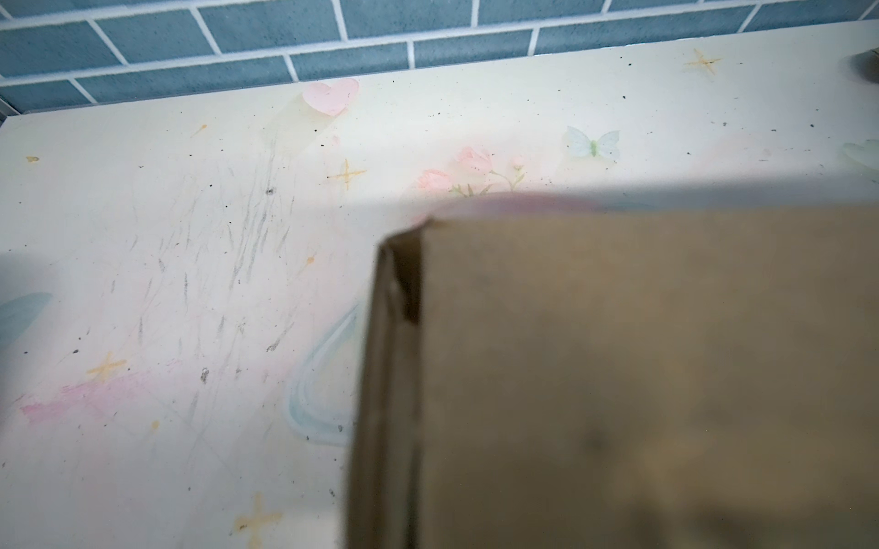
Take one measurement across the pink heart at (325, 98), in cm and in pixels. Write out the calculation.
Physical size ≈ 4.6 cm
Edges: (305, 101), (356, 95)
Size in pixels = √((356 − 305)² + (101 − 95)²) = 51 px
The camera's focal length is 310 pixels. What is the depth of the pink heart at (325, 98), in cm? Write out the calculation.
Depth = focal length × physical size ÷ size in pixels = 310 × 4.6 ÷ 51 = 28.0 cm
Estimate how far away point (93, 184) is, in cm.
25.7
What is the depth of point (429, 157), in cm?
24.8
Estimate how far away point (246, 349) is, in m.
0.19
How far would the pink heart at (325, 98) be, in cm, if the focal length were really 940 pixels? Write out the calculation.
Depth = focal length × physical size ÷ size in pixels = 940 × 4.6 ÷ 51 = 84.8 cm
